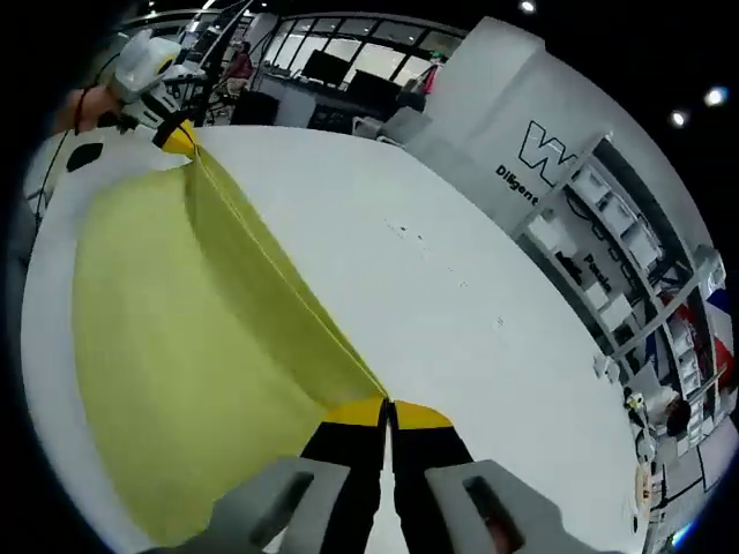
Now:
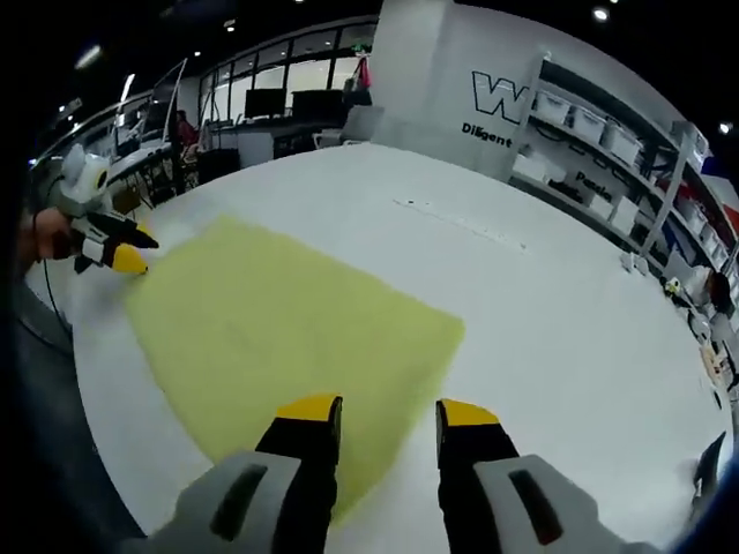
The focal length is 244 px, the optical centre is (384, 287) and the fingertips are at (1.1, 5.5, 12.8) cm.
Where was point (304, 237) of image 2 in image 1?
[275, 217]
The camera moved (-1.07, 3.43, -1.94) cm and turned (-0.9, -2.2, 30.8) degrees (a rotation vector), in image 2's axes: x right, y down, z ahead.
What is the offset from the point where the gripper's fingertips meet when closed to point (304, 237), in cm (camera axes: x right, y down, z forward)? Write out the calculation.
Match in image 1: (275, 217)
Lens distortion: too large to triangulate
Estimated depth: about 30.3 cm
Right of the camera: about -10.5 cm
Down from the camera: about -6.7 cm
From the fingertips = (right, down, depth) - fingertips = (-10.5, -6.7, 30.3) - (1.1, 5.5, 12.8) = (-11.6, -12.2, 17.5) cm
Would the fingertips close on that exact spot? no
